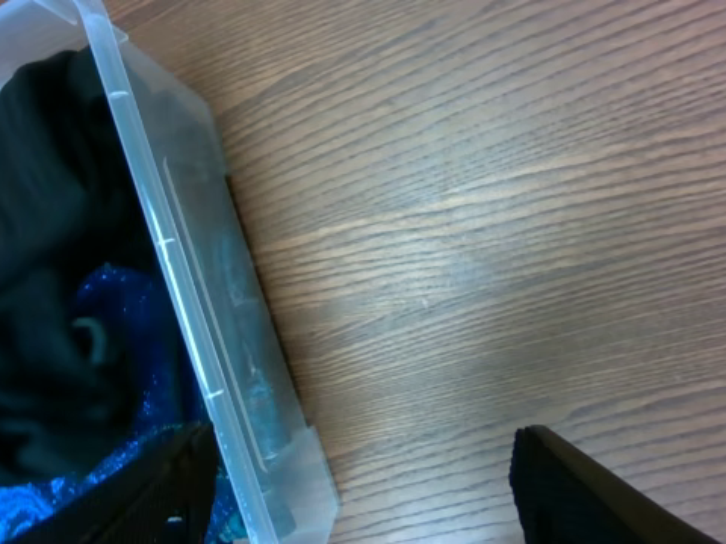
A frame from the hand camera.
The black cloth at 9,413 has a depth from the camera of 257mm.
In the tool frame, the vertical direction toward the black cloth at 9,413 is down.
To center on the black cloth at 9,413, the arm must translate left.
